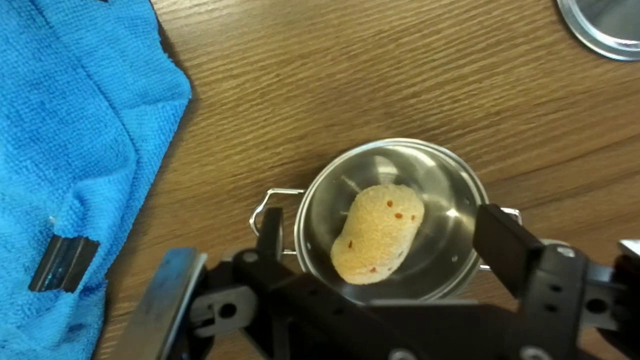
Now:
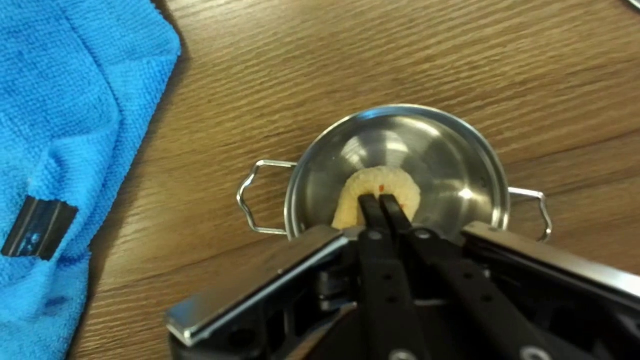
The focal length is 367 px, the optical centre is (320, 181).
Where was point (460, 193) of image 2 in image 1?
[447, 212]
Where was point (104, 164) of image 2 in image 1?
[123, 201]
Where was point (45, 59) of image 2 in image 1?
[65, 107]
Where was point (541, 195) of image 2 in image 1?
[517, 211]
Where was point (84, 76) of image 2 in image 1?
[101, 119]
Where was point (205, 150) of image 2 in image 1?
[214, 181]
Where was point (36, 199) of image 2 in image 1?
[61, 237]
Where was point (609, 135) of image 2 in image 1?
[572, 156]
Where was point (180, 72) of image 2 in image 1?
[190, 112]
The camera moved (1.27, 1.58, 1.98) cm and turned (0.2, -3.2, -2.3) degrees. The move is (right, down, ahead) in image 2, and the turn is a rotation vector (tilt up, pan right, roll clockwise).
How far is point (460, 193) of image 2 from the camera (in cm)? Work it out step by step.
Match in image 1: (447, 212)
Lens distortion: small
Without the rotation = (447, 212) rotated by (-0.2, 3.2, 2.3) degrees = (469, 220)
Shift in y = 220 - 193 = 27 px
Pixels from centre = 220 - 181 = 39 px
Depth = (focal length × move down - pixels from centre × move ahead) / shift = (367 × 1.58 - 39 × 1.98) / 27 = (579.86 - 77.22) / 27 = 502.64 / 27 = 18.6 cm
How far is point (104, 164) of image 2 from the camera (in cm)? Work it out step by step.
Match in image 1: (123, 201)
Lens distortion: small
Without the rotation = (123, 201) rotated by (-0.2, 3.2, 2.3) degrees = (148, 194)
Shift in x = 148 - 104 = 44 px
Pixels from centre = 148 - 320 = -172 px
Depth = (focal length × move right - pixels from centre × move ahead) / shift = (367 × 1.27 - (-172) × 1.98) / 44 = (466.09 - (-340.56)) / 44 = 806.65 / 44 = 18.3 cm
